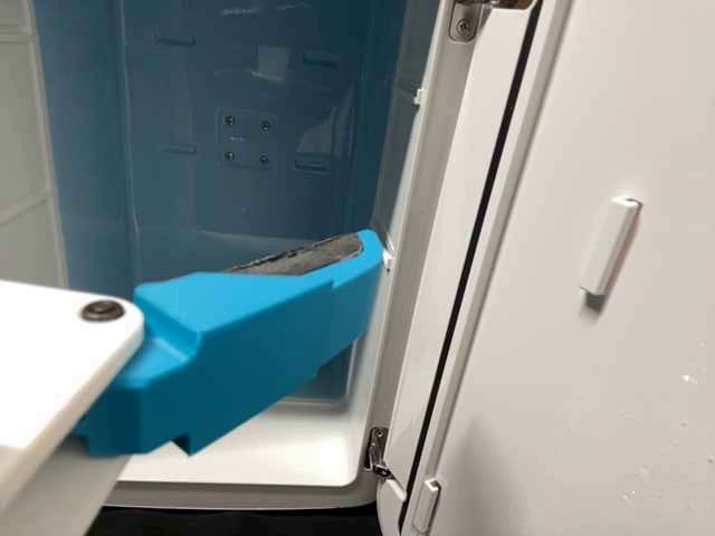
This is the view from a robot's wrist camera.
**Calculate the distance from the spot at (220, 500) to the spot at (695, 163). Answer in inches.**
~12.4in

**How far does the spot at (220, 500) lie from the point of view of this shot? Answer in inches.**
~12.6in

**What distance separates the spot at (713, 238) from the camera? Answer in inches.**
~5.0in

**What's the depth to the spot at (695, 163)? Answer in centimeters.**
~13.1cm

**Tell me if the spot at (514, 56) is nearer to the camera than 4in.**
No

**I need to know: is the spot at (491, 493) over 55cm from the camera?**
No

